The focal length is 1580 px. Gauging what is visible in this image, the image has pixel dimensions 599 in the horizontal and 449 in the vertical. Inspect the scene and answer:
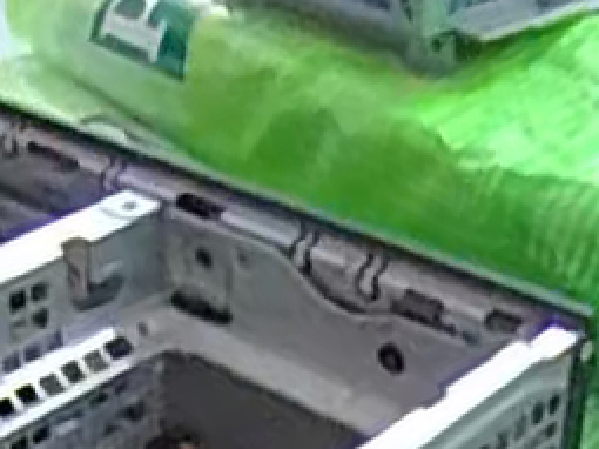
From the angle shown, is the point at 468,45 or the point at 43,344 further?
the point at 468,45

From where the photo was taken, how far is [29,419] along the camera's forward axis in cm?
40.2

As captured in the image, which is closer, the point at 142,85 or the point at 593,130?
the point at 593,130

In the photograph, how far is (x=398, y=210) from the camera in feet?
1.54

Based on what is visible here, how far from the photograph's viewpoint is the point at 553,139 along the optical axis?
46.1 cm

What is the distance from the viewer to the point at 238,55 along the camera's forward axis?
1.795 ft

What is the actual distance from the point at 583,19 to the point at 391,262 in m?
0.15

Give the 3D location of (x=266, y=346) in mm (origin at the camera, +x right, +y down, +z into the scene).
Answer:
(-9, 33, 429)

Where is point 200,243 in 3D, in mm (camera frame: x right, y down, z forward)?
(-27, 5, 439)

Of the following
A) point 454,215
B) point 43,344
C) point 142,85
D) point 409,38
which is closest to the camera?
point 43,344

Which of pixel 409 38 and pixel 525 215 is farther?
pixel 409 38

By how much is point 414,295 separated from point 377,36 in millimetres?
135

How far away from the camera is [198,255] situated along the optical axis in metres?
0.44

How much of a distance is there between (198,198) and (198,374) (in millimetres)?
49

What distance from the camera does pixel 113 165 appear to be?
459 mm

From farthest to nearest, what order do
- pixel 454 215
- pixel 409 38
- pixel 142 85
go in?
pixel 142 85 > pixel 409 38 > pixel 454 215

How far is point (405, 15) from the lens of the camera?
50.4cm

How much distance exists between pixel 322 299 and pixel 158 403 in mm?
56

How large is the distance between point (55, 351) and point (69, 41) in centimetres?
24.5

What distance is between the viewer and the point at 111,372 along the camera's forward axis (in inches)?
16.63

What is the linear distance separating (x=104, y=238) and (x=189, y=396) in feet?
0.17

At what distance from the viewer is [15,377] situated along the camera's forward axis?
15.95 inches

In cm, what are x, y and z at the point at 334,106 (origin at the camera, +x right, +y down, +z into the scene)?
(1.1, -3.6, 49.3)
